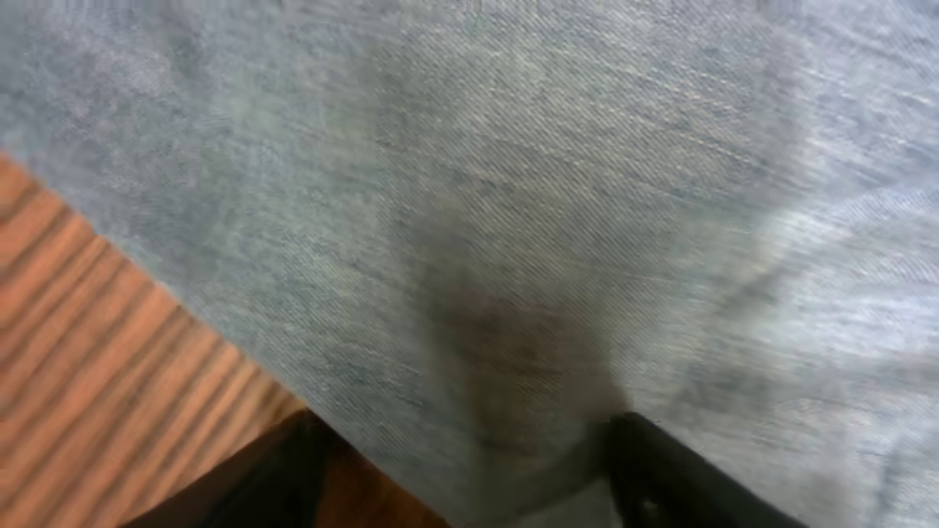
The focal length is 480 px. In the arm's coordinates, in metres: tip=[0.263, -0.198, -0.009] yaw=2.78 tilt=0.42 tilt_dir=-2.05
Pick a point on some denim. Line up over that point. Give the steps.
Denim: at (530, 214)
Where the gripper would land: (463, 430)
Gap right in the picture ≈ 0.014 m
Gap up in the picture ≈ 0.045 m
Picture right, in the arm's axes = (cos(yaw), sin(yaw)) = (cos(2.78), sin(2.78)) = (-0.935, 0.354)
Picture up, in the arm's axes = (-sin(yaw), cos(yaw)) = (-0.354, -0.935)
Move = gap right × picture right + gap up × picture up = 0.014 × (-0.935, 0.354) + 0.045 × (-0.354, -0.935) = (-0.029, -0.037) m
New position = tip + move = (0.263, -0.198) + (-0.029, -0.037) = (0.234, -0.235) m
Length of the move = √((-0.029)² + (-0.037)²) = 0.047 m
Lined up already (within 0.02 m)? 0.047 ≥ 0.02, so no
